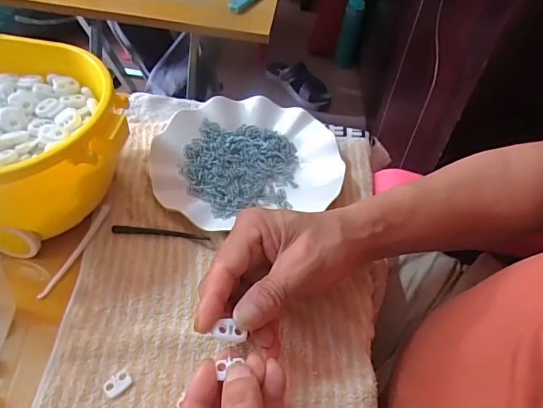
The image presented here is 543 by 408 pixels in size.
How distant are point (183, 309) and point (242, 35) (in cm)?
44.9

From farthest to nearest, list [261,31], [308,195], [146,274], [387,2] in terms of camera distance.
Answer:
[387,2] > [261,31] > [308,195] > [146,274]

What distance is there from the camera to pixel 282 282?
293mm

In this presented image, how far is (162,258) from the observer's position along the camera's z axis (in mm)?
375

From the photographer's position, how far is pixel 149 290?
35.3 centimetres

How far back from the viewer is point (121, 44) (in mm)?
1113

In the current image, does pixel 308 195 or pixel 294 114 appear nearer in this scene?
pixel 308 195

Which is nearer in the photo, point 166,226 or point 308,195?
point 166,226

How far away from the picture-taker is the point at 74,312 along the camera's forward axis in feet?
1.089

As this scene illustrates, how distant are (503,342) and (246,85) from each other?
1286mm

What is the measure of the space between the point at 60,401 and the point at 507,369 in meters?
0.281

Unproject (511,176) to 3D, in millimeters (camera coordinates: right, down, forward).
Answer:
(209, -24, 387)

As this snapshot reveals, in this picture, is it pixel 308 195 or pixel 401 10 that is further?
pixel 401 10

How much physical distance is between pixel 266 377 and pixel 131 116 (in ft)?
1.110

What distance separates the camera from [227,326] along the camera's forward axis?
0.280m

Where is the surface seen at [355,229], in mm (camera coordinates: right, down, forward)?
(61, 19, 326)

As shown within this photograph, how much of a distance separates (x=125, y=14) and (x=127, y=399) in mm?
552

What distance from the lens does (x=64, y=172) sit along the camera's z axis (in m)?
0.320

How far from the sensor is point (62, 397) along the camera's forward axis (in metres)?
0.297

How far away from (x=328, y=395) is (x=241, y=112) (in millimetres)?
304

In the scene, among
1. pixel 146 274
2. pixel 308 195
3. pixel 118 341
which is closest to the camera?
pixel 118 341

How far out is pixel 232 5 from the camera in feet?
2.187

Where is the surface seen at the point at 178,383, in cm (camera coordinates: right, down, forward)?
(-6.5, 12.6, 31.1)
